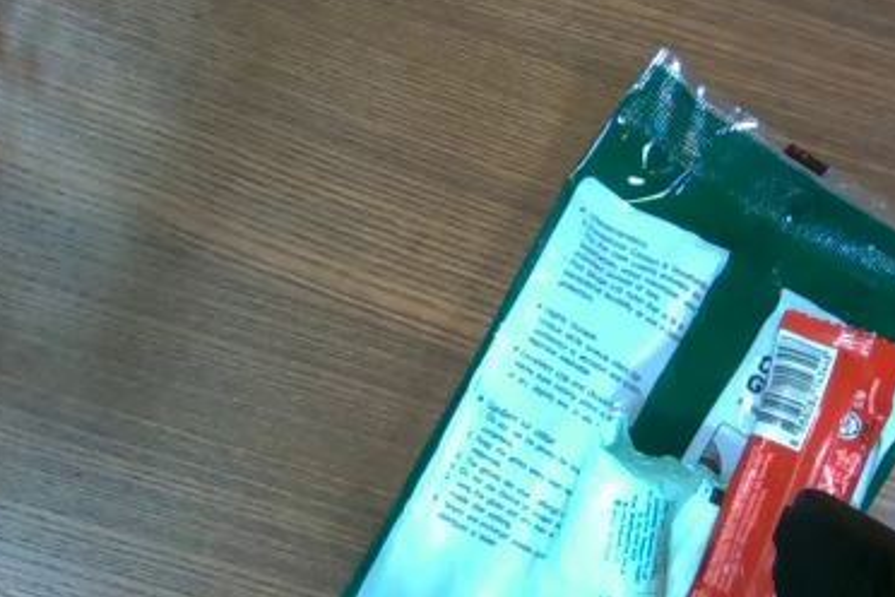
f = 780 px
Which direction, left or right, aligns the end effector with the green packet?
Right

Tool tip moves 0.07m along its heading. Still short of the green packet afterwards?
Yep

